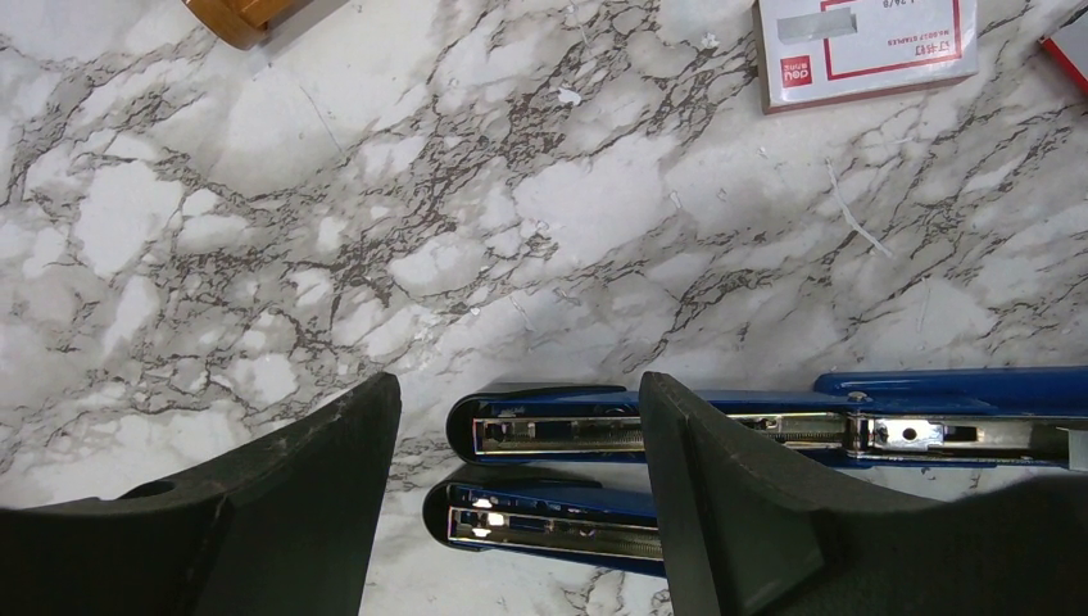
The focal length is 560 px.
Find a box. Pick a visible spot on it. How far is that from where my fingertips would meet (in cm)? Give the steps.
Where the fingertips would meet: at (522, 384), depth ~ 14.9 cm
Box: at (848, 50), depth ~ 18.9 cm
Forward = object depth - fingertip depth = 18.9 - 14.9 = 4.0 cm
Right of the fingertips ~ 11.0 cm
Down from the fingertips ~ -11.0 cm
Straight-line distance = sqrt(forward**2 + right**2 + down**2) = sqrt(4.0**2 + 11.0**2 + (-11.0)**2) = 16.1 cm
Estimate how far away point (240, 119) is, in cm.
23.1
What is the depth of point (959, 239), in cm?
20.0
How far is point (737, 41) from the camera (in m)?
0.20
